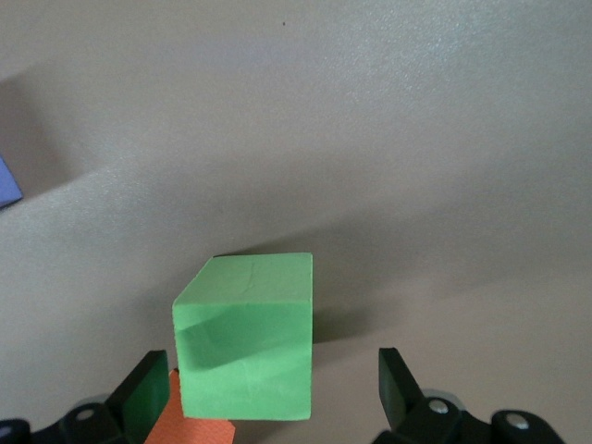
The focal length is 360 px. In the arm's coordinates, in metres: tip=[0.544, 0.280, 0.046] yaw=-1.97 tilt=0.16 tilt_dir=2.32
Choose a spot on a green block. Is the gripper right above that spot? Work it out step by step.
Green block: at (244, 347)
Where the gripper would land: (274, 353)
Offset right in the image ≈ -0.010 m
Offset up in the image ≈ 0.015 m
Image right, in the arm's axes = (cos(yaw), sin(yaw)) = (cos(-1.97), sin(-1.97)) = (-0.389, -0.921)
Image up, in the arm's axes = (-sin(yaw), cos(yaw)) = (0.921, -0.389)
Move = offset right × image right + offset up × image up = -0.010 × (-0.389, -0.921) + 0.015 × (0.921, -0.389) = (0.018, 0.003) m
Target = tip + move = (0.544, 0.280) + (0.018, 0.003) = (0.562, 0.283) m
Length of the move = √(0.018² + 0.003²) = 0.018 m
Lined up (within 0.02 m)? 0.018 < 0.02, so yes
